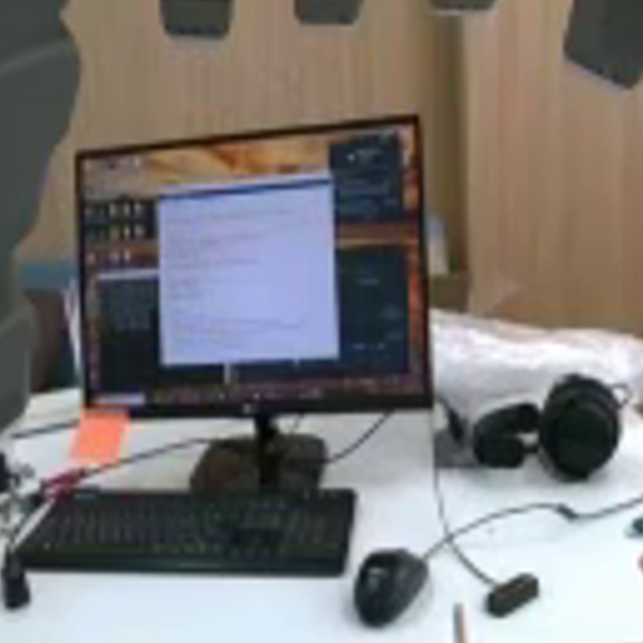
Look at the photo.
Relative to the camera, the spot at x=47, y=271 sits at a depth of 8.1 feet.
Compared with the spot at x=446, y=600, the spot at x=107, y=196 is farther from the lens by 0.9 feet.
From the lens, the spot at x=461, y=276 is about 7.4 feet away.
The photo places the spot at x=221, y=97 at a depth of 8.4 feet.
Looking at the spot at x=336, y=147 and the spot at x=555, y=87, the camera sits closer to the spot at x=336, y=147.
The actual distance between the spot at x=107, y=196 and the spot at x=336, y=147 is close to 1.2 feet.
